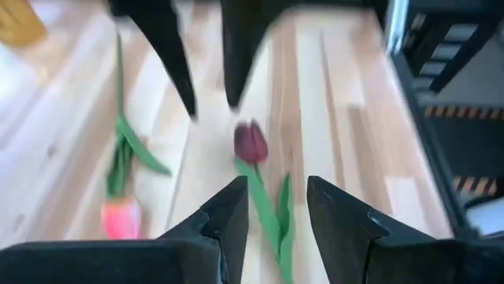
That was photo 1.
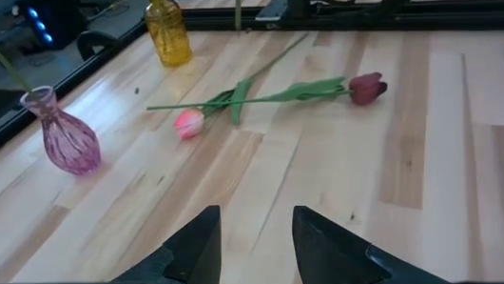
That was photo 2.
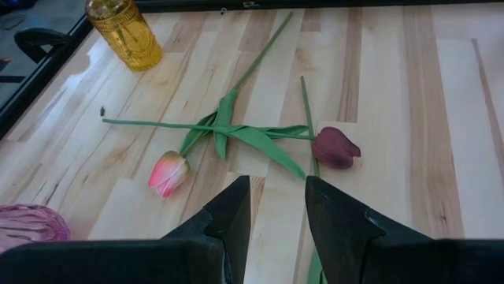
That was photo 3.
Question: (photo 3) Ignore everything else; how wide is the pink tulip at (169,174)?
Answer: roughly 43mm

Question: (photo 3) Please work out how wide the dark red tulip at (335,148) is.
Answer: roughly 45mm

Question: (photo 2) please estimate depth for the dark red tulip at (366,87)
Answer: roughly 380mm

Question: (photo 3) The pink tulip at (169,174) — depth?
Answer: roughly 261mm

